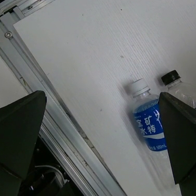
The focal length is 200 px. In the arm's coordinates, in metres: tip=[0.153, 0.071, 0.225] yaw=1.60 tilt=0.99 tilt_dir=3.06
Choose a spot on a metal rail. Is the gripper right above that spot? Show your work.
Metal rail: pixel (24, 57)
Spot straight below the gripper: (86, 93)
Gap right in the picture ≈ -0.110 m
Gap up in the picture ≈ 0.062 m
Picture right, in the arm's axes = (cos(yaw), sin(yaw)) = (cos(1.60), sin(1.60)) = (-0.029, 1.000)
Picture up, in the arm's axes = (-sin(yaw), cos(yaw)) = (-1.000, -0.029)
Move = gap right × picture right + gap up × picture up = -0.110 × (-0.029, 1.000) + 0.062 × (-1.000, -0.029) = (-0.059, -0.112) m
Target = tip + move = (0.153, 0.071) + (-0.059, -0.112) = (0.094, -0.041) m
Distance to move = √((-0.059)² + (-0.112)²) = 0.127 m
Lined up (within 0.02 m)? 0.127 ≥ 0.02, so no
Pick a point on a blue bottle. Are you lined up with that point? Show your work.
Blue bottle: pixel (149, 126)
Spot straight below the gripper: (86, 93)
Gap right in the picture ≈ 0.095 m
Gap up in the picture ≈ -0.050 m
Picture right, in the arm's axes = (cos(yaw), sin(yaw)) = (cos(1.60), sin(1.60)) = (-0.029, 1.000)
Picture up, in the arm's axes = (-sin(yaw), cos(yaw)) = (-1.000, -0.029)
Move = gap right × picture right + gap up × picture up = 0.095 × (-0.029, 1.000) + (-0.050) × (-1.000, -0.029) = (0.047, 0.096) m
Target = tip + move = (0.153, 0.071) + (0.047, 0.096) = (0.200, 0.167) m
Distance to move = √(0.047² + 0.096²) = 0.107 m
Lined up (within 0.02 m)? 0.107 ≥ 0.02, so no
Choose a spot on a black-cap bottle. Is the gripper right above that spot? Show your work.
Black-cap bottle: pixel (182, 92)
Spot straight below the gripper: (86, 93)
Gap right in the picture ≈ 0.156 m
Gap up in the picture ≈ 0.001 m
Picture right, in the arm's axes = (cos(yaw), sin(yaw)) = (cos(1.60), sin(1.60)) = (-0.029, 1.000)
Picture up, in the arm's axes = (-sin(yaw), cos(yaw)) = (-1.000, -0.029)
Move = gap right × picture right + gap up × picture up = 0.156 × (-0.029, 1.000) + 0.001 × (-1.000, -0.029) = (-0.006, 0.156) m
Target = tip + move = (0.153, 0.071) + (-0.006, 0.156) = (0.147, 0.227) m
Distance to move = √((-0.006)² + 0.156²) = 0.156 m
Lined up (within 0.02 m)? 0.156 ≥ 0.02, so no
